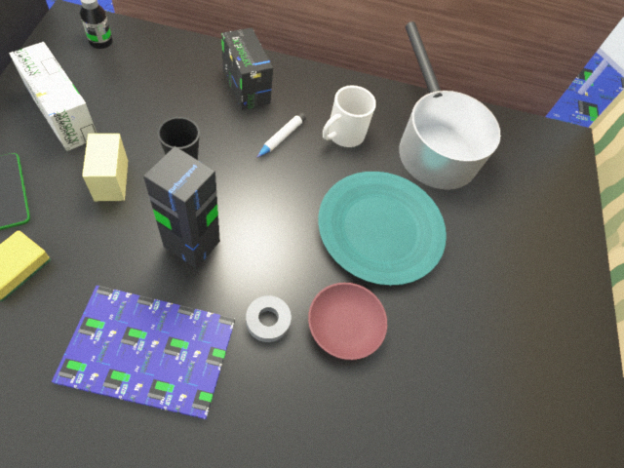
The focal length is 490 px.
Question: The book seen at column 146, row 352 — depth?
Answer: about 72.8 centimeters

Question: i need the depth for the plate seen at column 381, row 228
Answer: about 89.4 centimeters

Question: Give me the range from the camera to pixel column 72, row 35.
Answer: about 103.2 centimeters

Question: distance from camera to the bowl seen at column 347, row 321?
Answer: about 79.9 centimeters

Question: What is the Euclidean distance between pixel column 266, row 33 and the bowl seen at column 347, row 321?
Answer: about 89.2 centimeters

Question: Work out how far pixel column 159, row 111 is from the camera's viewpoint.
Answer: about 96.3 centimeters

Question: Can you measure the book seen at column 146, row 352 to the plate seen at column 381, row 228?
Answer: about 44.7 centimeters

